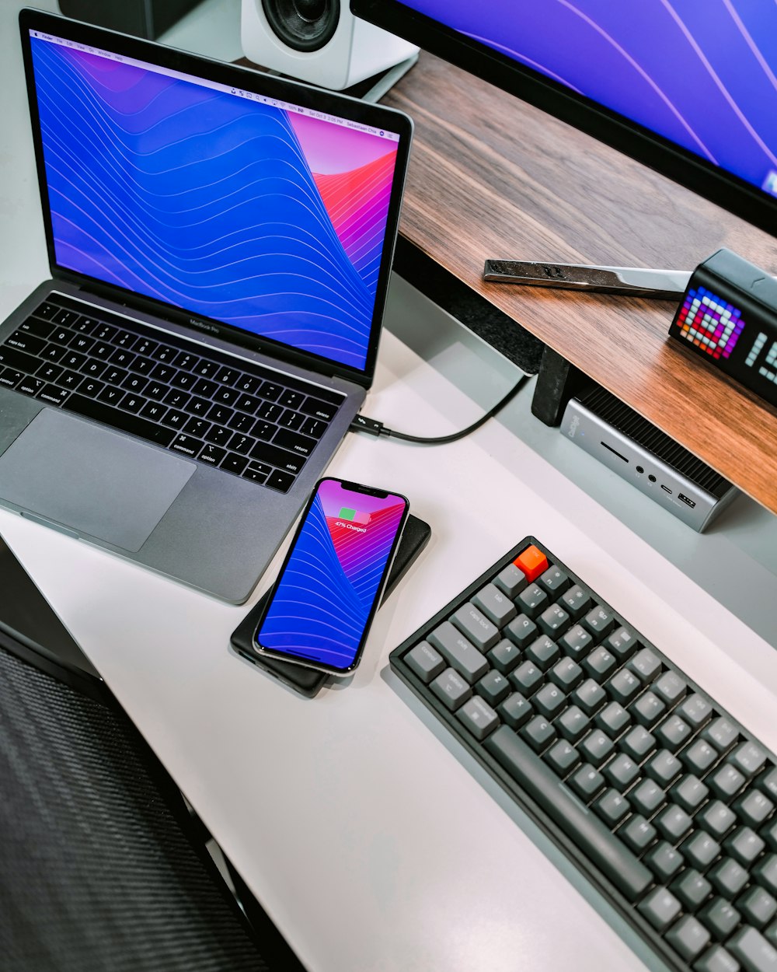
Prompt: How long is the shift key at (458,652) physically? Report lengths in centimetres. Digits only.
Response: 4.3

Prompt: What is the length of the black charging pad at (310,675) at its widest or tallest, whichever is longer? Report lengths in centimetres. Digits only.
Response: 14.2

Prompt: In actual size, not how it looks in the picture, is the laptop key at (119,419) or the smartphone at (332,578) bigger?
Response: smartphone

